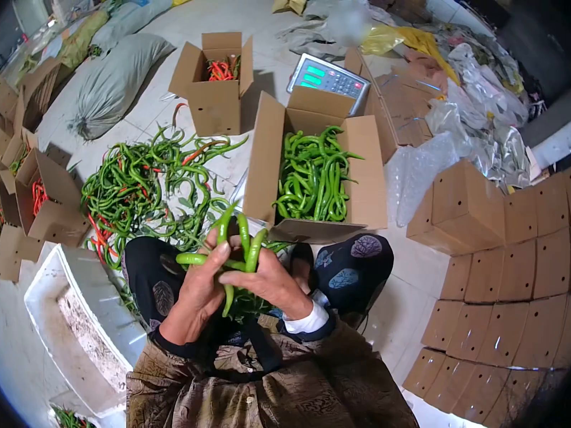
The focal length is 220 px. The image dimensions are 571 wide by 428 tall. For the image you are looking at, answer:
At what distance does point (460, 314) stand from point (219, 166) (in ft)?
4.157

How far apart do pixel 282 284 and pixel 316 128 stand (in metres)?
0.535

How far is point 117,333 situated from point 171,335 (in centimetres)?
47.6

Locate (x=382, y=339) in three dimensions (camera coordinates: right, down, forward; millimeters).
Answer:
(450, 586, 824)

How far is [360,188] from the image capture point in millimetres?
533

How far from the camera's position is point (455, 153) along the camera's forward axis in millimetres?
811

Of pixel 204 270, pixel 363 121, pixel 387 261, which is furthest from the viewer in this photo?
pixel 363 121

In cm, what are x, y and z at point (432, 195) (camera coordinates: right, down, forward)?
(62.6, -6.8, 77.7)

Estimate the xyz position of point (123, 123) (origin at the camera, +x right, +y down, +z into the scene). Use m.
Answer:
(-0.842, -0.460, 0.840)

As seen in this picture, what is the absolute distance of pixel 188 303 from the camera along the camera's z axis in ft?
0.873

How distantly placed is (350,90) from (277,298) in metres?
0.625

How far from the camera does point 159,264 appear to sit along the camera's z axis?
1.162 feet

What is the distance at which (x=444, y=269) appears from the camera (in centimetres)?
93.6

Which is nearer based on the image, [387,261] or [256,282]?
[256,282]

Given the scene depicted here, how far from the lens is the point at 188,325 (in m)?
0.273

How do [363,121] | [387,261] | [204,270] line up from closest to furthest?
[204,270]
[387,261]
[363,121]

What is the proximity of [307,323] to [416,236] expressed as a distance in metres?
0.772

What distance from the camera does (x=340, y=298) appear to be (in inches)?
16.42

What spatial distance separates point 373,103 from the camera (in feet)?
1.918

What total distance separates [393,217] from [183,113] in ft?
3.668

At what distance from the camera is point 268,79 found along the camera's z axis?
1024 mm

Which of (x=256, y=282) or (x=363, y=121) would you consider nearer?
(x=256, y=282)

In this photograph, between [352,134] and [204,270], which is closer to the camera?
[204,270]
